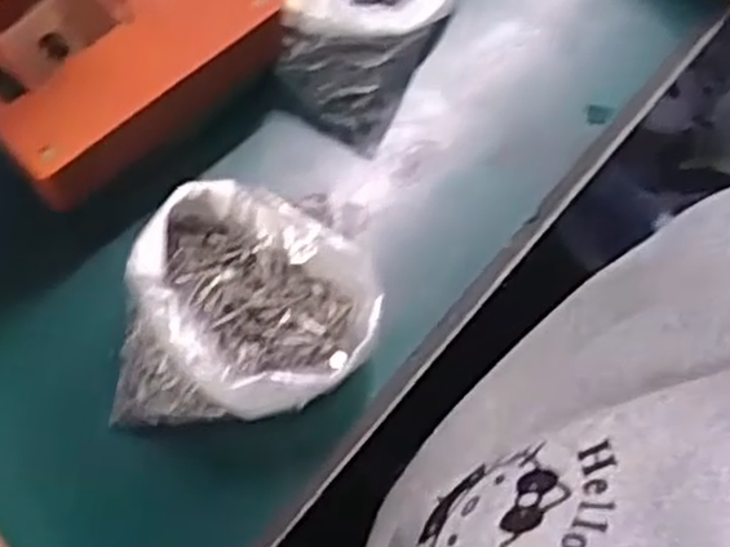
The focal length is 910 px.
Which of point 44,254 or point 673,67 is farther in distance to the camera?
point 673,67

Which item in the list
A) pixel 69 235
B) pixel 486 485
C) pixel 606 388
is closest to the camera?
pixel 486 485

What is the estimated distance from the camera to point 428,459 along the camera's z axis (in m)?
0.47

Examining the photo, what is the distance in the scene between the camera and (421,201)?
72.3 cm

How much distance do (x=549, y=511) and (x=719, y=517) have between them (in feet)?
0.17

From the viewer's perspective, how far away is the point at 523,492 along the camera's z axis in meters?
0.32

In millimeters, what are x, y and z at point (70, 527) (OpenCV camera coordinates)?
(-147, 127, 437)

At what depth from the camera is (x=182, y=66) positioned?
43.2 centimetres

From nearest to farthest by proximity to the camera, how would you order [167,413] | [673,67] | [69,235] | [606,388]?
[606,388], [167,413], [69,235], [673,67]

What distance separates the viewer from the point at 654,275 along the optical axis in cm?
37.7

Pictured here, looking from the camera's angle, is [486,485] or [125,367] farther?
[125,367]

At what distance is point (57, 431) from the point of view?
437mm

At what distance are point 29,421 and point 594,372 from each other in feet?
0.87

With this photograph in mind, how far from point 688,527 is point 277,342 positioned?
7.71 inches

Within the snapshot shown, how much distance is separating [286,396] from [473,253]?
36.5 centimetres

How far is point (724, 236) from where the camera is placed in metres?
0.35

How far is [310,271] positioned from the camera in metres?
0.43

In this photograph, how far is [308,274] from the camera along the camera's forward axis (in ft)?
1.40

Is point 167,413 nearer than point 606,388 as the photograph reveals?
No

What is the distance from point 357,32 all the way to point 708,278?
0.721 ft

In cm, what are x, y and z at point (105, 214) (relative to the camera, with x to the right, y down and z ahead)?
(-13.9, -3.1, 47.0)

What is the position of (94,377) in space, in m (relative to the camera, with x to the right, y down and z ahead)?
(-0.137, 0.053, 0.445)

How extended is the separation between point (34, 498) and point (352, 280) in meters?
0.19
